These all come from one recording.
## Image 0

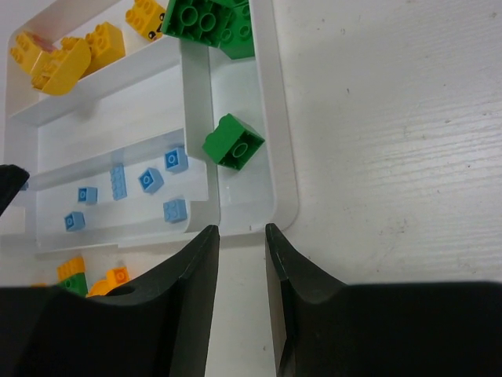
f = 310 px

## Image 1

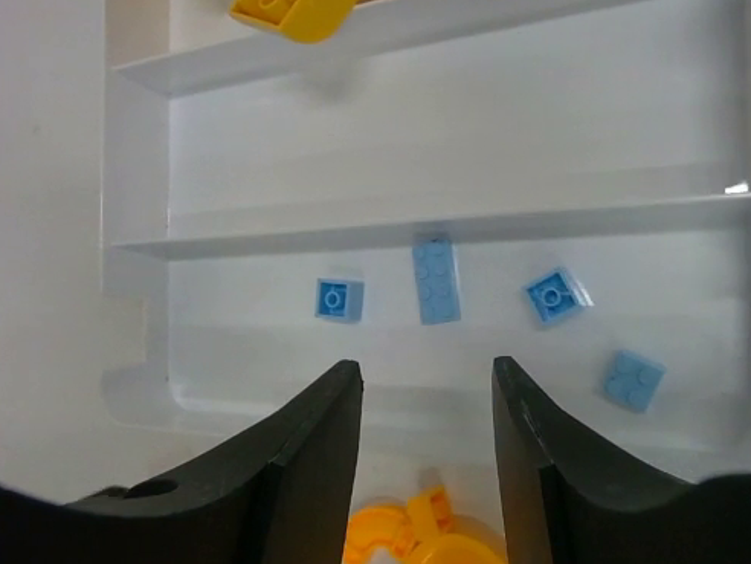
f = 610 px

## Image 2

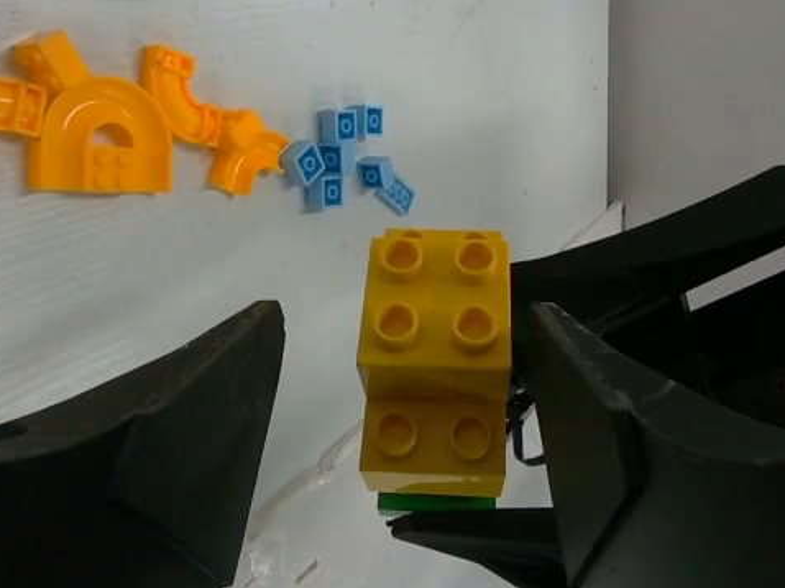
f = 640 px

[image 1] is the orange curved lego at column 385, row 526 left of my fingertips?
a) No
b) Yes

b

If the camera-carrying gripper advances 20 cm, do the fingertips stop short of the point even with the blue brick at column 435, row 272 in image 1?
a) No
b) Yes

a

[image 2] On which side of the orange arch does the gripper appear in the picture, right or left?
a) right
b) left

a

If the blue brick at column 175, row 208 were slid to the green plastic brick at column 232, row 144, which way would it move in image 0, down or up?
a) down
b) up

b

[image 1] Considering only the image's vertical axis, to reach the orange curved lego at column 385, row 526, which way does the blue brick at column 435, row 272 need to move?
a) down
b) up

a

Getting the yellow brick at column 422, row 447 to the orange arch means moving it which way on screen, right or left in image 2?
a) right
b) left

b

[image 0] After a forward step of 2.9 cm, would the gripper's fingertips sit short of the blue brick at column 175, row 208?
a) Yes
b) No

a

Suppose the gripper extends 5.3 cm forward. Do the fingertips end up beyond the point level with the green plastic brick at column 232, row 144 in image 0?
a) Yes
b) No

b

